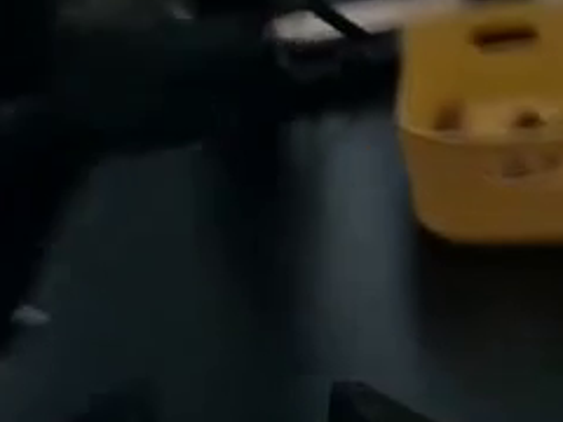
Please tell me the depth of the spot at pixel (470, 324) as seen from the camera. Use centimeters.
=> 31.4 centimeters
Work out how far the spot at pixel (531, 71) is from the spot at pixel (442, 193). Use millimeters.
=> 129 millimeters
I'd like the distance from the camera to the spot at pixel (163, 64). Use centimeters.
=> 18.4 centimeters
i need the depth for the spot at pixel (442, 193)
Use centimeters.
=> 33.3 centimeters
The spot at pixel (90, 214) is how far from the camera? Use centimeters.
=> 42.4 centimeters
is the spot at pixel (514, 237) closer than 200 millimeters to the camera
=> No
